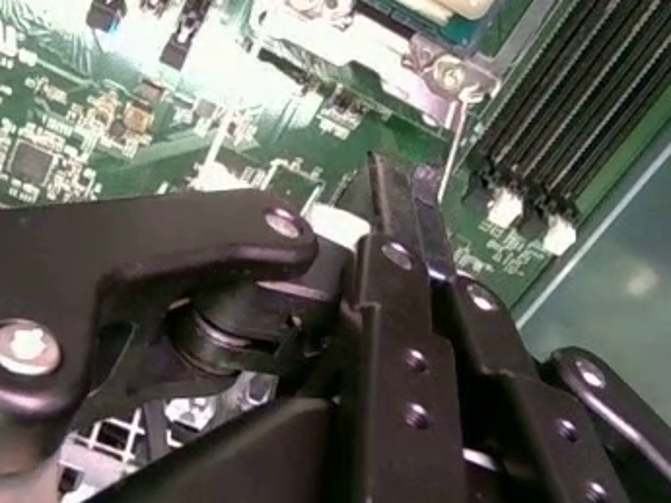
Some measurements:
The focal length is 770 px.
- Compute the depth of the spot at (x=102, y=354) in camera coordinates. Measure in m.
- 0.096 m
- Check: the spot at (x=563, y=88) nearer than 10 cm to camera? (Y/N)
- N
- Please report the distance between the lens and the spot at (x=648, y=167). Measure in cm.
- 23.4 cm
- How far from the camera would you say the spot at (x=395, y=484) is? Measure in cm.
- 7.2 cm
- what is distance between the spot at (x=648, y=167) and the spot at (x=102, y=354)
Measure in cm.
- 19.0 cm
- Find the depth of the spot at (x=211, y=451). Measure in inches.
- 2.9 in
